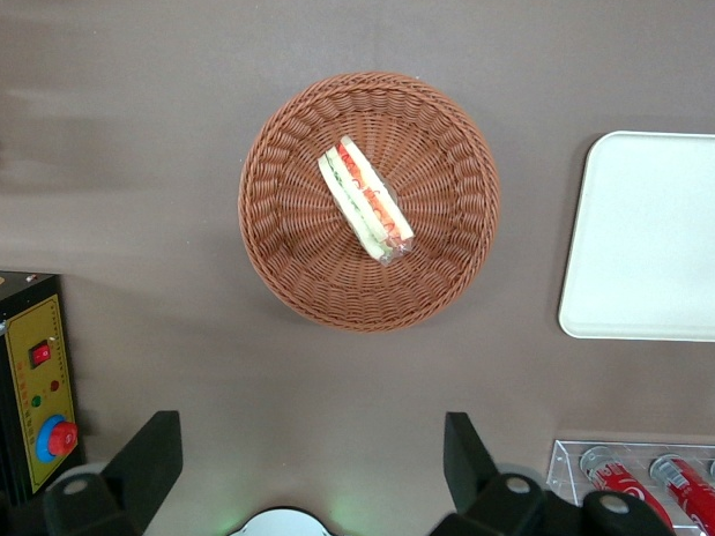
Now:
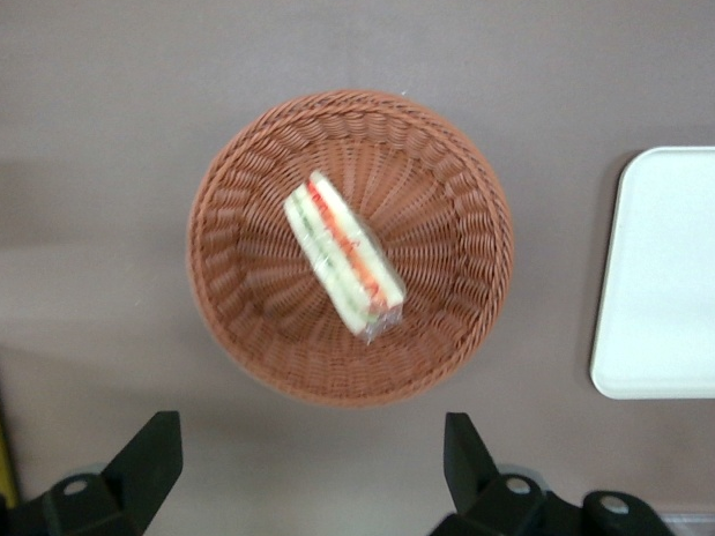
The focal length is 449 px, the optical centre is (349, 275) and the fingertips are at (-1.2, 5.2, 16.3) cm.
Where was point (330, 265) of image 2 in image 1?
[356, 207]
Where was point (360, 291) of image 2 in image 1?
[380, 227]
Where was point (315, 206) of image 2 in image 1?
[345, 163]
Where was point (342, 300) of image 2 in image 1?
[365, 234]
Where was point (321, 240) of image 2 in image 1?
[349, 189]
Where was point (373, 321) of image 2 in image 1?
[390, 250]
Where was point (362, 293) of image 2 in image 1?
[381, 228]
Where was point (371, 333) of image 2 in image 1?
[387, 259]
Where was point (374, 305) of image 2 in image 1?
[391, 238]
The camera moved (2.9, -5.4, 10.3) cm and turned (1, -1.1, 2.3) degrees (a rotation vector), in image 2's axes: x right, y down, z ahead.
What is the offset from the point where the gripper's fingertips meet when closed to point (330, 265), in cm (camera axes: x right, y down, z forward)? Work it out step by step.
Same point in image 1: (356, 207)
Lens distortion: small
Corrected for the turn = (356, 207) rotated by (-1, 1.1, -2.3) degrees = (362, 215)
Parallax in y = 215 − 265 = -50 px
Pixels from centre = 215 − 275 = -60 px
Depth = (focal length × move down − pixels from centre × move ahead) ÷ parallax = (449 × (-5.4) − (-60) × 10.3) ÷ (-50) = (-2424.6 − (-618)) ÷ (-50) = -1806.6 ÷ (-50) = 36.1 cm
Right of the camera = (x − centre x) × depth ÷ focal length = (330 − 349) × 36.1 ÷ 449 = -1.5 cm
Down from the camera = (y − centre y) × depth ÷ focal length = (265 − 275) × 36.1 ÷ 449 = -0.8 cm
From the fingertips = (right, down, depth) − fingertips = (-1.5, -0.8, 36.1) − (-1.2, 5.2, 16.3) = (-0.3, -6.0, 19.8) cm
Would closing now pinch that exact spot? no
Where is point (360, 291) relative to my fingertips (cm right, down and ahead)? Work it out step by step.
Same point in image 1: (380, 227)
Lens distortion: small
Corrected for the turn = (380, 227) rotated by (-1, 1.1, -2.3) degrees = (387, 233)
Parallax in y = 233 − 291 = -58 px
Pixels from centre = 233 − 275 = -42 px
Depth = (focal length × move down − pixels from centre × move ahead) ÷ parallax = (449 × (-5.4) − (-42) × 10.3) ÷ (-58) = (-2424.6 − (-432.6)) ÷ (-58) = -1992 ÷ (-58) = 34.3 cm
Right of the camera = (x − centre x) × depth ÷ focal length = (360 − 349) × 34.3 ÷ 449 = 0.8 cm
Down from the camera = (y − centre y) × depth ÷ focal length = (291 − 275) × 34.3 ÷ 449 = 1.2 cm
From the fingertips = (right, down, depth) − fingertips = (0.8, 1.2, 34.3) − (-1.2, 5.2, 16.3) = (2.0, -4.0, 18.0) cm
Would closing now pinch that exact spot? no
